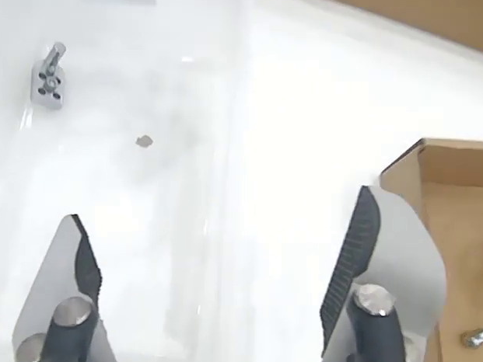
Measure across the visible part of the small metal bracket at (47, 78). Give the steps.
Real span ~ 4.9 cm
Edge pixels: (47, 107), (48, 51)
Span in the image = sqrt((48 - 47)**2 + (107 - 51)**2) = 56 px
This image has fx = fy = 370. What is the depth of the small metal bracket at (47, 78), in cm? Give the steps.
Distance = focal length * real span / span in the image = 370 * 4.9 / 56 = 32.4 cm
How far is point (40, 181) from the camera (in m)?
0.299
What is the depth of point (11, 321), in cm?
26.7
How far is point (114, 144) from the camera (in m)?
0.313
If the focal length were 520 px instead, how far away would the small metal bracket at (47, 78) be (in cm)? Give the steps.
Distance = focal length * real span / span in the image = 520 * 4.9 / 56 = 45.5 cm
